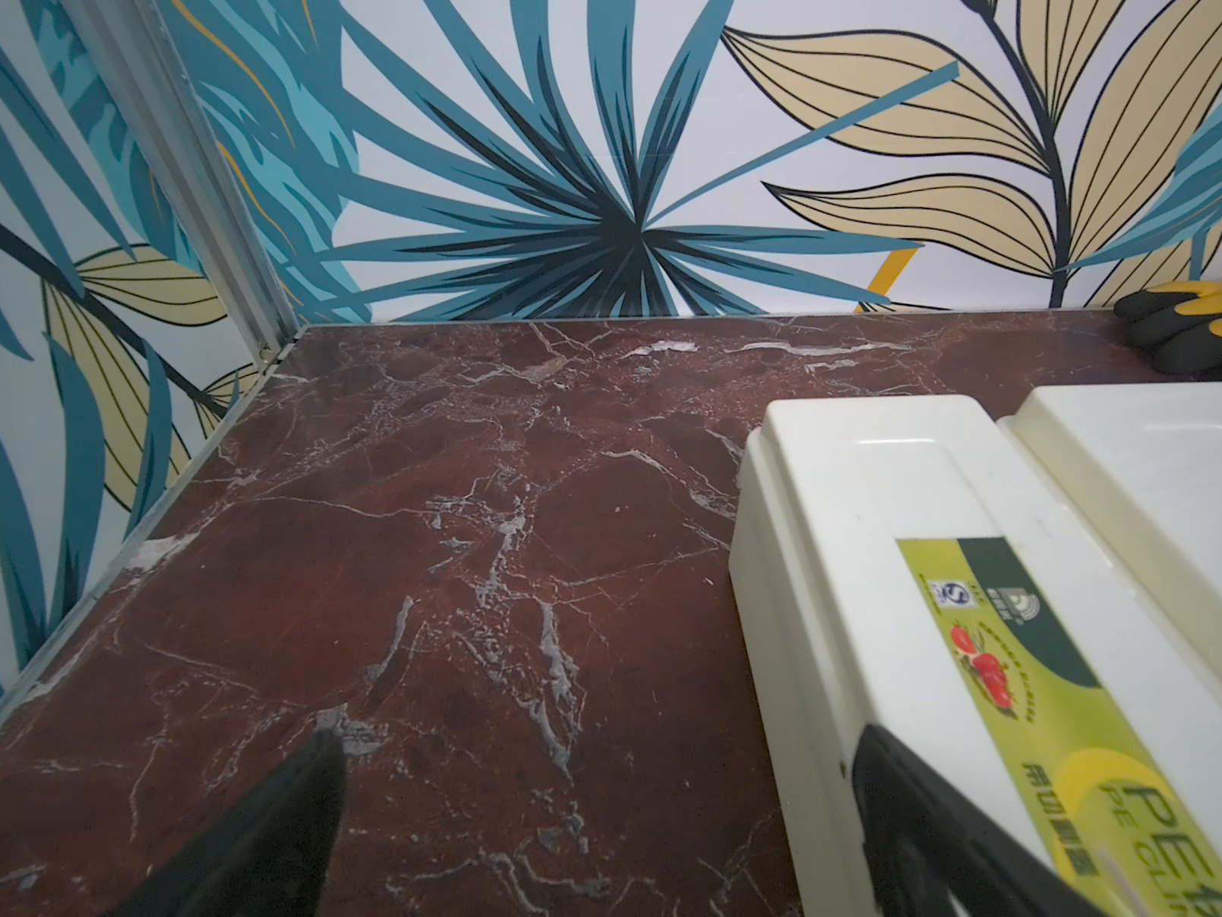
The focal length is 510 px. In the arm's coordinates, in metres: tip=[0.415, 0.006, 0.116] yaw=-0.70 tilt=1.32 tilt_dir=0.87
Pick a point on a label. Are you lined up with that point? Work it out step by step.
Label: at (1129, 848)
Going straight down, the gripper lands at: (596, 889)
Error right in the image ≈ 0.097 m
Error up in the image ≈ -0.013 m (measured in the arm's xy plane; from this camera angle, the point appears above the landing spot)
Image right, in the arm's axes = (cos(yaw), sin(yaw)) = (cos(-0.70), sin(-0.70)) = (0.765, -0.644)
Image up, in the arm's axes = (-sin(yaw), cos(yaw)) = (0.644, 0.765)
Move = error right × image right + error up × image up = 0.097 × (0.765, -0.644) + (-0.013) × (0.644, 0.765) = (0.066, -0.072) m
Goal = tip + move = (0.415, 0.006) + (0.066, -0.072) = (0.481, -0.066) m
Length of the move = √(0.066² + (-0.072)²) = 0.098 m
Lined up (within 0.02 m)? 0.098 ≥ 0.02, so no
